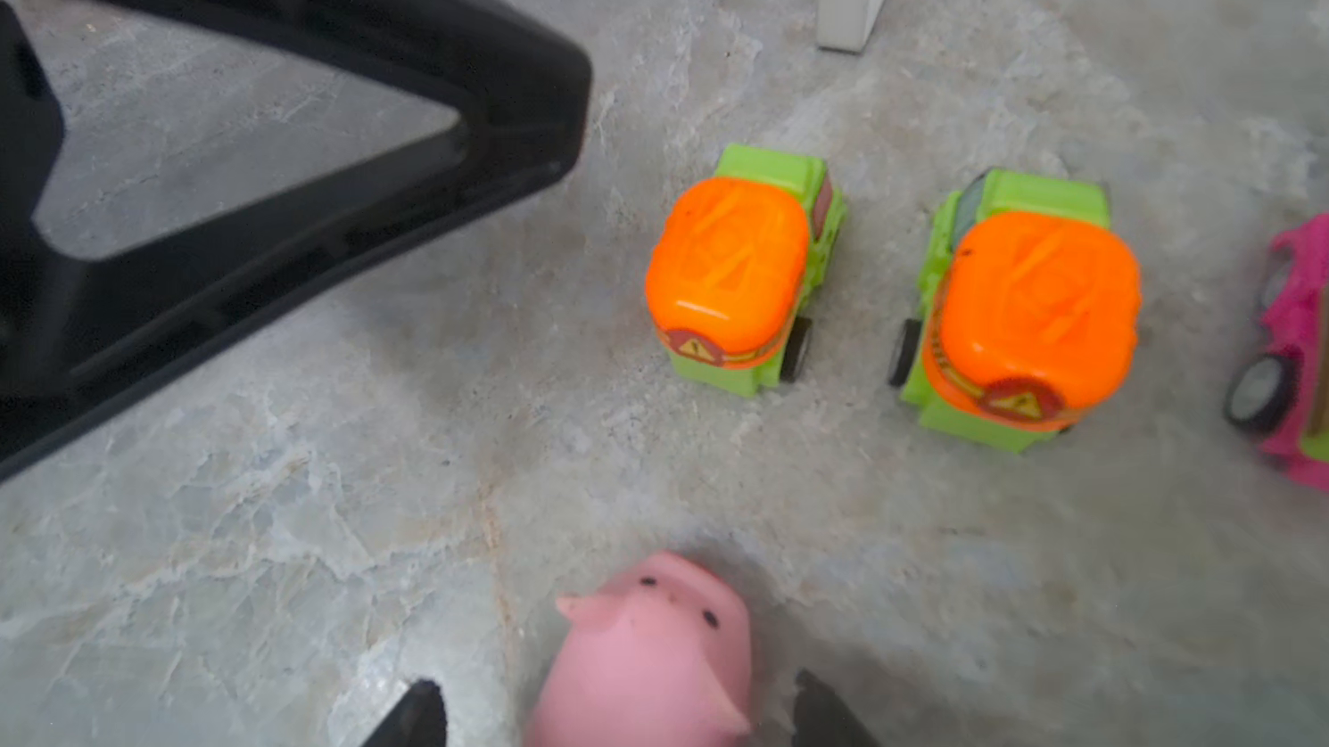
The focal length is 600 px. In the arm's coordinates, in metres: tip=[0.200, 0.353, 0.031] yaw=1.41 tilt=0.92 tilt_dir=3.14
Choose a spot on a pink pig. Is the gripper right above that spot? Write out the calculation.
Pink pig: at (637, 727)
Going straight down, the gripper lands at: (611, 714)
Offset right in the picture ≈ 0.005 m
Offset up in the picture ≈ -0.001 m
Picture right, in the arm's axes = (cos(yaw), sin(yaw)) = (cos(1.41), sin(1.41)) = (0.160, 0.987)
Picture up, in the arm's axes = (-sin(yaw), cos(yaw)) = (-0.987, 0.160)
Move = offset right × picture right + offset up × picture up = 0.005 × (0.160, 0.987) + (-0.001) × (-0.987, 0.160) = (0.002, 0.005) m
New position = tip + move = (0.200, 0.353) + (0.002, 0.005) = (0.202, 0.358) m
Distance to move = √(0.002² + 0.005²) = 0.005 m
Lined up (within 0.02 m)? 0.005 < 0.02, so yes
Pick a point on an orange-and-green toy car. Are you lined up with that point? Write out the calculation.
Orange-and-green toy car: at (1017, 341)
Going straight down, the gripper lands at: (611, 714)
Offset right in the picture ≈ 0.064 m
Offset up in the picture ≈ 0.045 m
Picture right, in the arm's axes = (cos(yaw), sin(yaw)) = (cos(1.41), sin(1.41)) = (0.160, 0.987)
Picture up, in the arm's axes = (-sin(yaw), cos(yaw)) = (-0.987, 0.160)
Move = offset right × picture right + offset up × picture up = 0.064 × (0.160, 0.987) + 0.045 × (-0.987, 0.160) = (-0.034, 0.070) m
New position = tip + move = (0.200, 0.353) + (-0.034, 0.070) = (0.166, 0.423) m
Distance to move = √((-0.034)² + 0.070²) = 0.078 m
Lined up (within 0.02 m)? 0.078 ≥ 0.02, so no
